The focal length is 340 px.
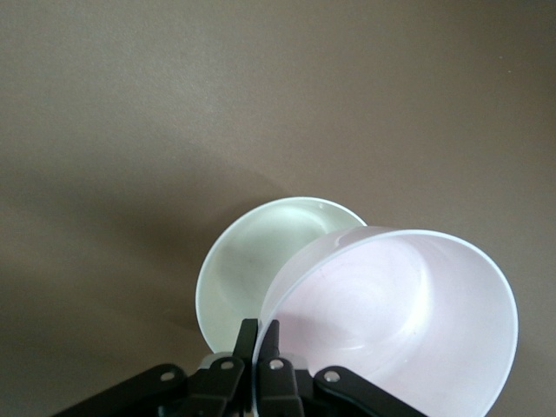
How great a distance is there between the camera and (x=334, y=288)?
0.17 meters

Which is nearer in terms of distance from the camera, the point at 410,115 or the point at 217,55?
the point at 217,55

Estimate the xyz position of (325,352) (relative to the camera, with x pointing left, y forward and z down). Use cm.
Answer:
(-2.4, 18.1, 7.5)

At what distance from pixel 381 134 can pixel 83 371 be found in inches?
10.29

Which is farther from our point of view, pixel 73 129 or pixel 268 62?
pixel 268 62

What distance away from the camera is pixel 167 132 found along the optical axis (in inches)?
8.18

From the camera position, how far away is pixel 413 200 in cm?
26.0

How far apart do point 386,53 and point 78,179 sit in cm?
21.7

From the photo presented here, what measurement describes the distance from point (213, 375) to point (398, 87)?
221mm

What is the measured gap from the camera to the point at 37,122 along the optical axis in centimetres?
19.0

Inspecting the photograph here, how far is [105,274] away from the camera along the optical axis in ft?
0.70

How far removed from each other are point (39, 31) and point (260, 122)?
0.427 feet

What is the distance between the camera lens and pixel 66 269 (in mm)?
207

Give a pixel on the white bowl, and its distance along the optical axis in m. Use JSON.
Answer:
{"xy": [261, 260], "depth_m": 0.227}

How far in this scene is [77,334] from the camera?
8.50 inches

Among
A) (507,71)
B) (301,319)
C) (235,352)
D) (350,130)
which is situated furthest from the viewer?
(507,71)

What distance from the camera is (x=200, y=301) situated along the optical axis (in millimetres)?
208

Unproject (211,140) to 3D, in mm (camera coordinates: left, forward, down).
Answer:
(44, 215, -46)
